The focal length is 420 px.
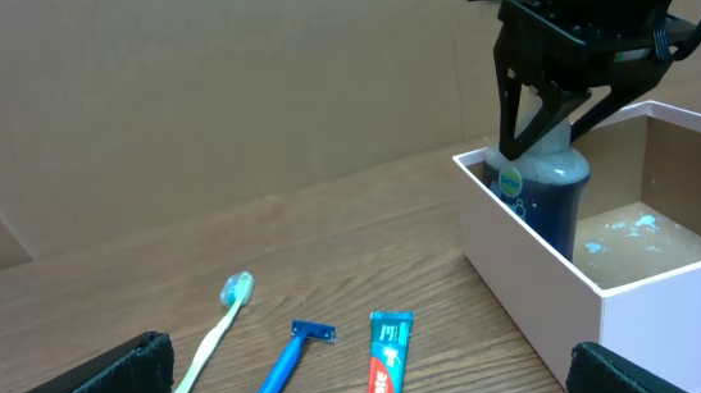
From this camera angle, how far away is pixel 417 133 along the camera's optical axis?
2.007ft

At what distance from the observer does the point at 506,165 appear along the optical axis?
0.949 feet

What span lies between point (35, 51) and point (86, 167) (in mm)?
146

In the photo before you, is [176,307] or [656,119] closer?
[656,119]

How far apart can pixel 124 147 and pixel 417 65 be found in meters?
0.41

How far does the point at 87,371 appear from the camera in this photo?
7.2 cm

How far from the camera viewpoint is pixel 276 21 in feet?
1.71

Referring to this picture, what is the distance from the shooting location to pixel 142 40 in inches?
20.09

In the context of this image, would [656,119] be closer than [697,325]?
No

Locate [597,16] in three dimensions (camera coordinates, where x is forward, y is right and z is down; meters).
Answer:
(0.216, 0.131, -0.096)

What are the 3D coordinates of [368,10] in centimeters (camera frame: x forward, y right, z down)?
(52.9, 2.3, -23.3)

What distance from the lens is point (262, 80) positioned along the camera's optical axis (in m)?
0.55

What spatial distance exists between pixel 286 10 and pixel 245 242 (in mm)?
288

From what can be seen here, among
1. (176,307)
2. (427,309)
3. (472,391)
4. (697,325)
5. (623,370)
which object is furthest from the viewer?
(176,307)

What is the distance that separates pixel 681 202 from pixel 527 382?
0.731 ft

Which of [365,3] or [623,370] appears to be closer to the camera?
[623,370]

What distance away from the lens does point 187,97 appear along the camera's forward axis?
54.6cm

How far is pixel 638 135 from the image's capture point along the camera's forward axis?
0.36 m

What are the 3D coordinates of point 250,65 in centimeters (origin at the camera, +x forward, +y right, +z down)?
(53.9, -12.6, -16.6)

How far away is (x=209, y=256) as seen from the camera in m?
0.51

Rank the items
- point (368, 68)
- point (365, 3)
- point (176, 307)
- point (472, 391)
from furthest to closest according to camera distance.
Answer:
point (368, 68) → point (365, 3) → point (176, 307) → point (472, 391)

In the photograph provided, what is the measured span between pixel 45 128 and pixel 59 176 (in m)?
0.07

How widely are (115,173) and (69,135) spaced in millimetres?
69
